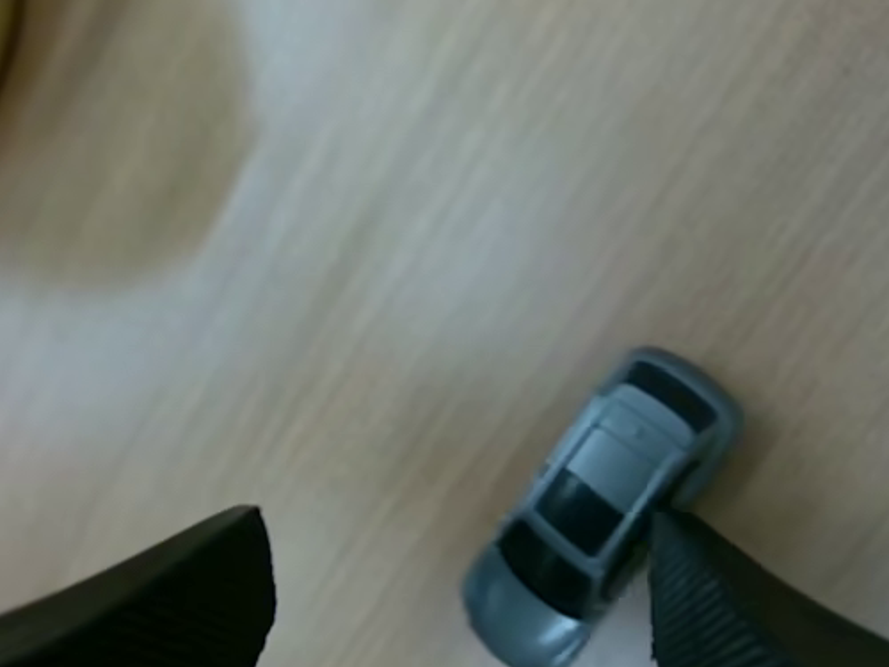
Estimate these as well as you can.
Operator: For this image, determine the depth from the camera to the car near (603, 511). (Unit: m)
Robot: 0.114 meters
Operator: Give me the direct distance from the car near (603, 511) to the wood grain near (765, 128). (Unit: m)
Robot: 0.076 meters
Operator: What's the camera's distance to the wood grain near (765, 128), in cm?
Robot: 12.8 centimeters
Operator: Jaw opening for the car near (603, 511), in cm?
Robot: 2.3 centimeters
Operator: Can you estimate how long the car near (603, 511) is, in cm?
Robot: 6.5 centimeters
